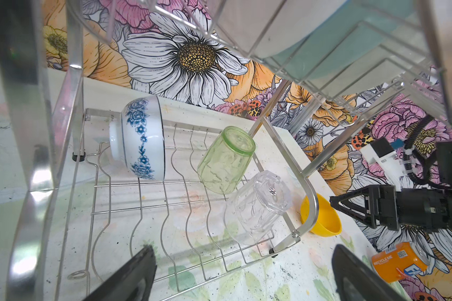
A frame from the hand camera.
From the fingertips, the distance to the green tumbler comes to 7.9 inches.
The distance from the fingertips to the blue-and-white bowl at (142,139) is 7.1 inches.
